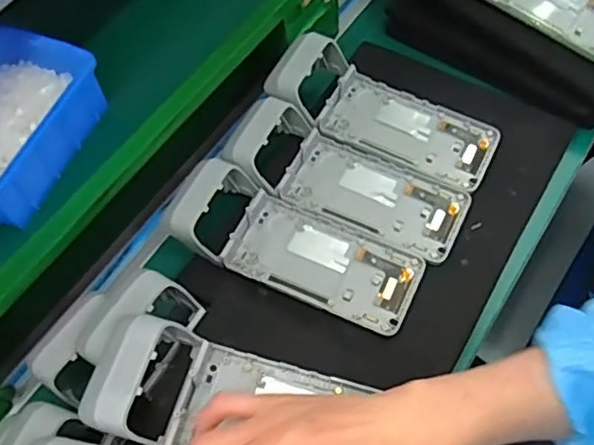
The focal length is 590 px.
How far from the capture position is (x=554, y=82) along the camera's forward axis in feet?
1.905

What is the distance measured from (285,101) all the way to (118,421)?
0.317 meters

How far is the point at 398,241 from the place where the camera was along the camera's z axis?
0.523m

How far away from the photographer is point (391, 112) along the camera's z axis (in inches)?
23.12

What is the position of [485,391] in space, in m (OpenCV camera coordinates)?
(0.122, 0.109, 0.365)

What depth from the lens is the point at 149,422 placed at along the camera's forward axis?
0.419 meters

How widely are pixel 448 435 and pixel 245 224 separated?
0.264m

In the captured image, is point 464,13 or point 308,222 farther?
point 464,13

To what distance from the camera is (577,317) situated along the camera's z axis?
15.61 inches

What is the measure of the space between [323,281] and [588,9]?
378 millimetres

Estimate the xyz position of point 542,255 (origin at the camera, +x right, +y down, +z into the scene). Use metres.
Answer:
(0.554, 0.074, 1.288)

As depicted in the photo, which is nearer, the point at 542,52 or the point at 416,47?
the point at 542,52

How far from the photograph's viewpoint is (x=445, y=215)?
533 millimetres

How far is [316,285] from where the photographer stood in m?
0.512

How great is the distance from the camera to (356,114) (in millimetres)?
587

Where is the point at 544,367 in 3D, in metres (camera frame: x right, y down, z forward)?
(0.163, 0.096, 0.373)

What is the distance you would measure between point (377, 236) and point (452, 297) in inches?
3.38

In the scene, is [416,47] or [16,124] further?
[416,47]

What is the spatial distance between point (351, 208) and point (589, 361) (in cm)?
24.9

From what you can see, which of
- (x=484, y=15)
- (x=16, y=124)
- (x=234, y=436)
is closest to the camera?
(x=234, y=436)

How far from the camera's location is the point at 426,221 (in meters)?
0.531

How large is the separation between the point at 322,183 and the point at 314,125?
0.058 meters

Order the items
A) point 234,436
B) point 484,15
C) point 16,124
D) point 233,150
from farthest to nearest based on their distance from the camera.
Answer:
point 484,15, point 233,150, point 16,124, point 234,436
